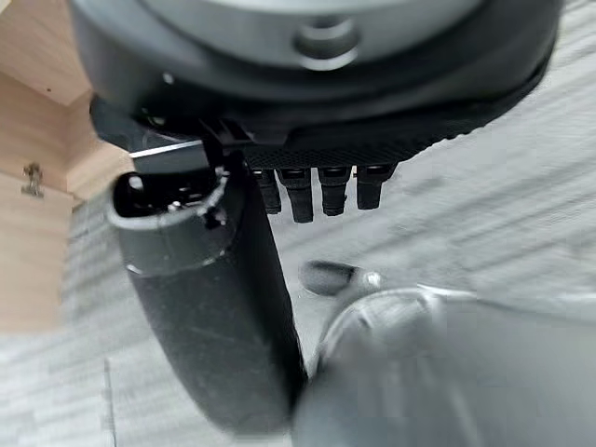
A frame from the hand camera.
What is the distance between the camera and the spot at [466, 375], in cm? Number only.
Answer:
15.6
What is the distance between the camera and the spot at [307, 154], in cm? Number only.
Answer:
7.2
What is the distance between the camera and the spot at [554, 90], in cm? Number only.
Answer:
53.6
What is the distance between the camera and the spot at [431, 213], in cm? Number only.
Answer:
57.0
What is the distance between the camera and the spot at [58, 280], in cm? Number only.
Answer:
86.6
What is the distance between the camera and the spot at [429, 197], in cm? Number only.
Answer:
57.8
